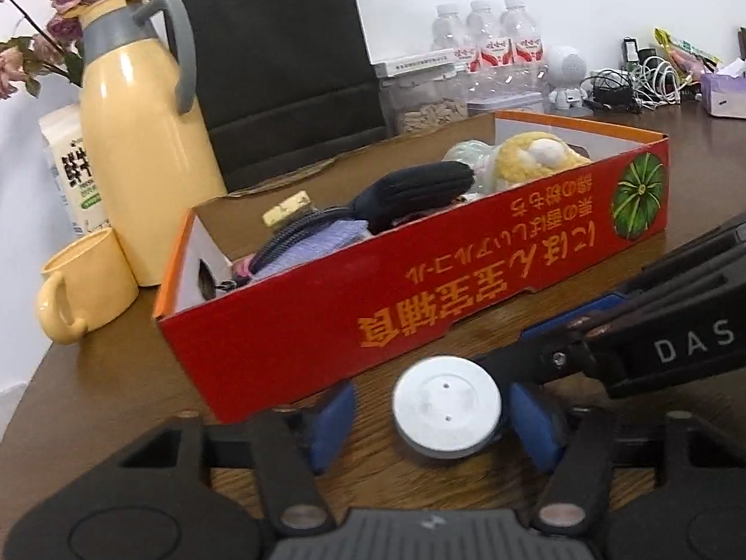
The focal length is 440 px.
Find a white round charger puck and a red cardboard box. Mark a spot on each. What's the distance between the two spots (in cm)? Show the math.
White round charger puck: at (446, 404), depth ≈ 15.5 cm
Red cardboard box: at (438, 310), depth ≈ 23.0 cm
Offset across the image ≈ 2.9 cm
Depth offset = 23.0 − 15.5 = 7.5 cm
Total distance = √(offset across the image² + depth offset²) = √(2.9² + 7.5²) = 8.0 cm
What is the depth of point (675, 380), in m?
0.102
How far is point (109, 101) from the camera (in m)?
0.316
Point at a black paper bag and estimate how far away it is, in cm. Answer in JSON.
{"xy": [284, 61], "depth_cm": 49.6}
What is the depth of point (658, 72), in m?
0.714
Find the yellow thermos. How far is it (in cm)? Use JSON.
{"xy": [141, 119], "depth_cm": 33.6}
